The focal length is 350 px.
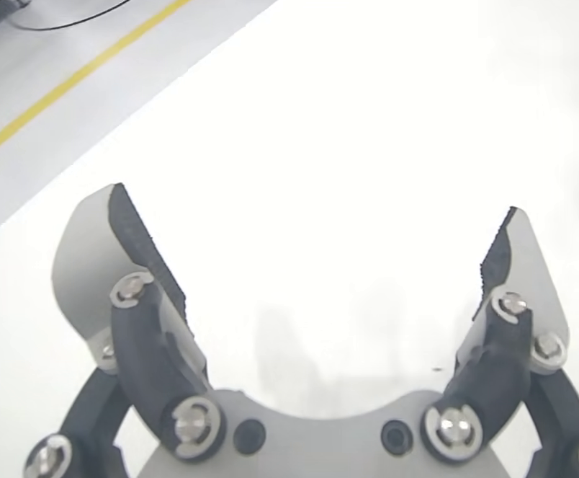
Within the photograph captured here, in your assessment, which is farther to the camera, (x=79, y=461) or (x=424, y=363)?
(x=424, y=363)

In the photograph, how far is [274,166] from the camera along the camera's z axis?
0.906 ft

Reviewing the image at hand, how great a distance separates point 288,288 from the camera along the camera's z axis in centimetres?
23.1

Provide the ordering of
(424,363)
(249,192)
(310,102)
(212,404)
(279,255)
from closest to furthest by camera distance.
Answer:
(212,404) < (424,363) < (279,255) < (249,192) < (310,102)

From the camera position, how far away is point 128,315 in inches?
3.22

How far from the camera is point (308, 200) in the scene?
0.839 feet

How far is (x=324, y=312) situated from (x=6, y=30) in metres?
2.806

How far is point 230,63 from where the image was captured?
13.59 inches

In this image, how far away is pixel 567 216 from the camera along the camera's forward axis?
8.25 inches

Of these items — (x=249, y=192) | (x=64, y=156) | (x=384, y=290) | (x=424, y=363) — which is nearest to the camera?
(x=424, y=363)

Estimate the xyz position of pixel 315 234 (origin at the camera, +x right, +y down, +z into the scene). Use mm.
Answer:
(18, -3, 243)

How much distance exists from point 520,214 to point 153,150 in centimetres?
29.3

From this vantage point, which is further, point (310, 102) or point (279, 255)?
point (310, 102)

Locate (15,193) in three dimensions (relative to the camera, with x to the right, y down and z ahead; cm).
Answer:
(-96.5, -16.0, 126.6)

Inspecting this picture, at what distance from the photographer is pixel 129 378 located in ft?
0.247

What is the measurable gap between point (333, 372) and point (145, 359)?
148 mm

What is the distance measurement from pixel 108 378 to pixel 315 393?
138 mm

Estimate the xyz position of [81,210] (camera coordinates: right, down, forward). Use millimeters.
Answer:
(-57, -8, 100)

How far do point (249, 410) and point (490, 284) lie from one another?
2.75 inches

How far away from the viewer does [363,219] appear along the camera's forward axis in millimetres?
241

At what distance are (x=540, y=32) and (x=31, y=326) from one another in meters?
0.498

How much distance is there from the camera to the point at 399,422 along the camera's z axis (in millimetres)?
64

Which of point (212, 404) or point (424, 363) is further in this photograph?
point (424, 363)
